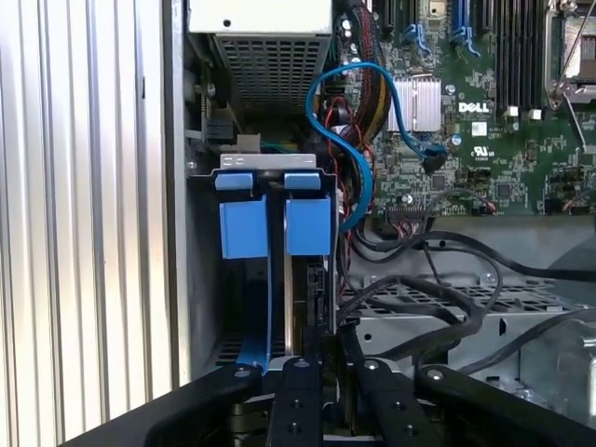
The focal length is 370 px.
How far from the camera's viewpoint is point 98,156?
0.311m

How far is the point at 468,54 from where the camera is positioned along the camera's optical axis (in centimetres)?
30.7

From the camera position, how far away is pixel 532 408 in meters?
0.085

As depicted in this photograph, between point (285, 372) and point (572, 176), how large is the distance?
33.1 cm

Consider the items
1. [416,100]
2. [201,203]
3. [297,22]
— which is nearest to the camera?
[297,22]

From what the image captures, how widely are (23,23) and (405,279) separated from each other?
0.382 metres

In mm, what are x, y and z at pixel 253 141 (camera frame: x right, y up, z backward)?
(-26, 52, -218)

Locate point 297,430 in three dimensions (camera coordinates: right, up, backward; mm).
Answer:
(0, -42, -76)

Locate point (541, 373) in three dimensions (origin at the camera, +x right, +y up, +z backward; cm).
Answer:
(14.7, -8.7, -21.9)

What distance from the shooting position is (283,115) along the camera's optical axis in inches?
11.38

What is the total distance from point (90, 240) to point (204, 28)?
22.9 centimetres

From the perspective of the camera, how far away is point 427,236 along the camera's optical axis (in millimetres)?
311

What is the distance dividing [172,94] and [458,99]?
25.0 centimetres

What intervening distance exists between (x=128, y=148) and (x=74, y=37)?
102 mm

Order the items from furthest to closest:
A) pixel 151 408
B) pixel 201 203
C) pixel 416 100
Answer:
1. pixel 416 100
2. pixel 201 203
3. pixel 151 408

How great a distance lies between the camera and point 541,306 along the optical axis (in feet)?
0.821

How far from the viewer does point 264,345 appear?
0.762 ft

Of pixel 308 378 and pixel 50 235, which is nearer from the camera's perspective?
pixel 308 378

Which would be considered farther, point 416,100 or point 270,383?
point 416,100

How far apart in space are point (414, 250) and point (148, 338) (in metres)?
0.245

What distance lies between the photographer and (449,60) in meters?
0.306

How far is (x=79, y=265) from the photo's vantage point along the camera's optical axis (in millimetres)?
313
